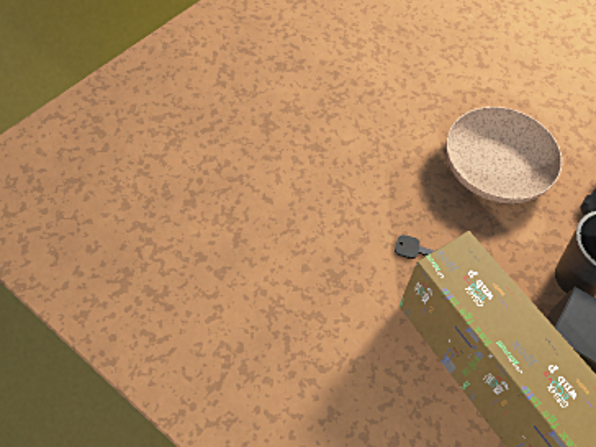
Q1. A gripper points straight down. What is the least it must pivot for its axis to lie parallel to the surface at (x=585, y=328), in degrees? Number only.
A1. 90

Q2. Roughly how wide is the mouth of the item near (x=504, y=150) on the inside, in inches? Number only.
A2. 4.8

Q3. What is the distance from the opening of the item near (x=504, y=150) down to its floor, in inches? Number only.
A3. 1.1

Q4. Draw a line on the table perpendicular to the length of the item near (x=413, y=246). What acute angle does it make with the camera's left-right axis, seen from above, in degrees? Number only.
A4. 72

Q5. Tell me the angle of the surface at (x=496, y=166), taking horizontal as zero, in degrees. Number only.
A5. 0

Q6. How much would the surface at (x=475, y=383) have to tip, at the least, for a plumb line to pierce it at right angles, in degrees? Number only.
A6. 90

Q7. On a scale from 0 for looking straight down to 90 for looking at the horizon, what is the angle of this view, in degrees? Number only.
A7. 31

